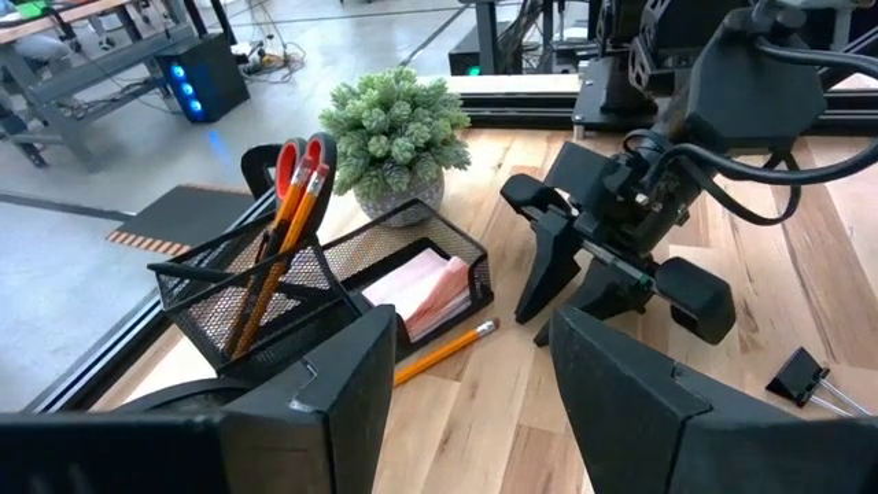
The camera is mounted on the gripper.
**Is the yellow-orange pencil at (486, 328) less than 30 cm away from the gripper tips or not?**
yes

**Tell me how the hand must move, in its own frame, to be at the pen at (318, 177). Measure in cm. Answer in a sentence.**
Reaching the pen at (318, 177) means the fingers travel 8.8 cm left, 0.3 cm up and 18.2 cm forward.

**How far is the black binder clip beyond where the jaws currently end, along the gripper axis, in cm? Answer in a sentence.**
Moving straight along its axis, the tool tip reaches the level of the black binder clip after 13.0 cm.

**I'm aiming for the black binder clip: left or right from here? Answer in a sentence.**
To line up with the black binder clip, the gripper must shift right.

